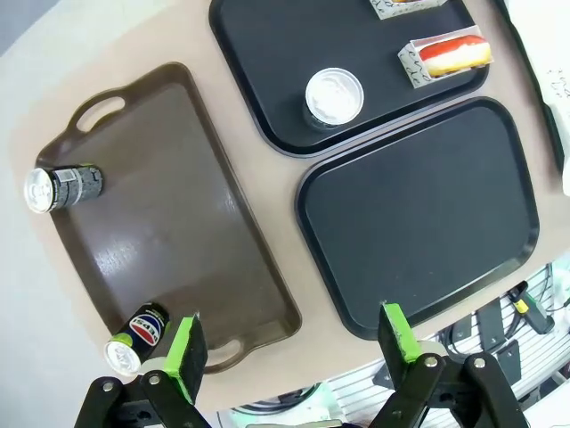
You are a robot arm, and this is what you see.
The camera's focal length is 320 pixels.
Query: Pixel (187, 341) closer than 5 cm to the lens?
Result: no
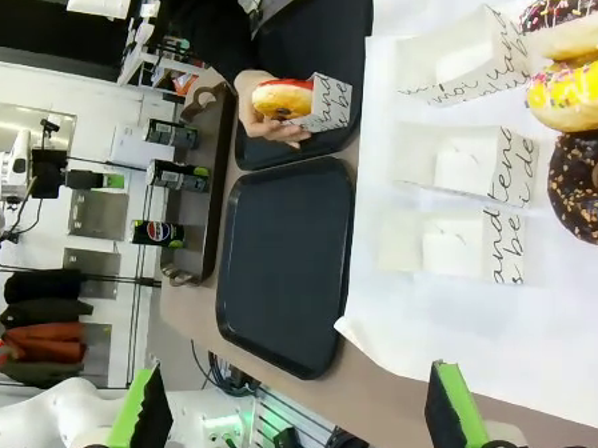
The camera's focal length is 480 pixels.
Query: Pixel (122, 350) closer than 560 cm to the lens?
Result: yes
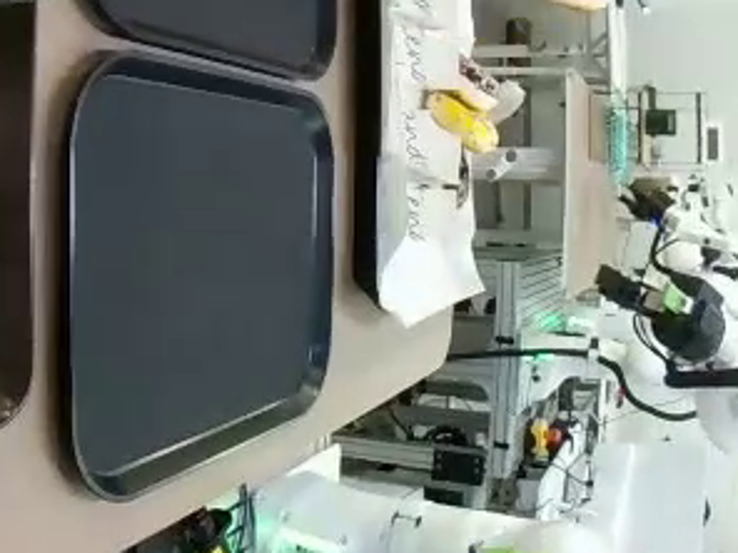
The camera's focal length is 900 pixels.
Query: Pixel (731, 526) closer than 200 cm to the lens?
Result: no
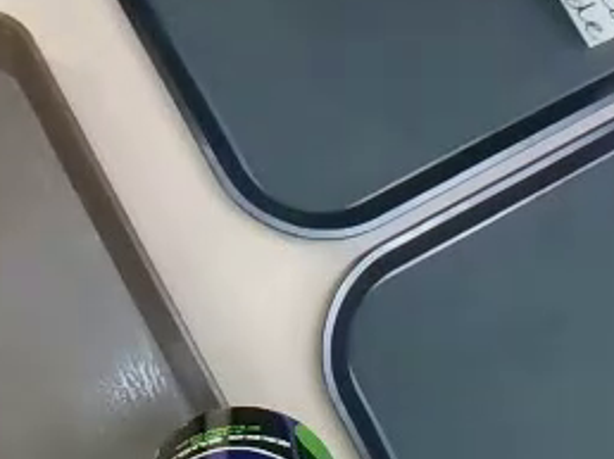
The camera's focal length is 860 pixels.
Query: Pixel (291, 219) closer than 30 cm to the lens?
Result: no
